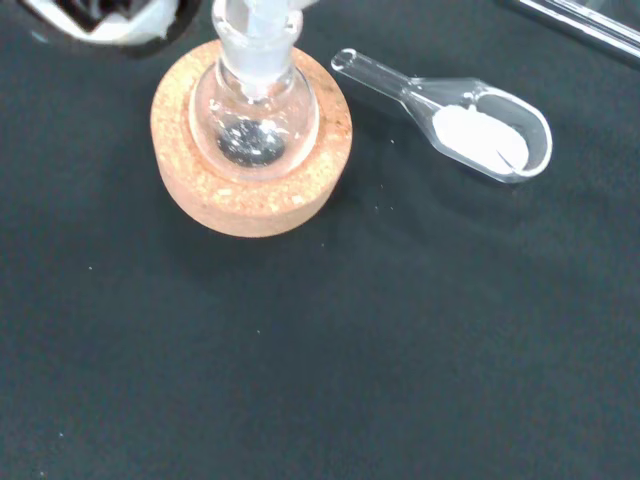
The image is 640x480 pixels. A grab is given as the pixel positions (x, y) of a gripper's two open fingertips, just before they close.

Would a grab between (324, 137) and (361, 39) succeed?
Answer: No

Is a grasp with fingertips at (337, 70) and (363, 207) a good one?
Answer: No

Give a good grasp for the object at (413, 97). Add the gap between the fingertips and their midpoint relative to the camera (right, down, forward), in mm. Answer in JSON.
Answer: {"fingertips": [[436, 63], [469, 195]], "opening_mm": 67, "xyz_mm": [59, -52, 282]}

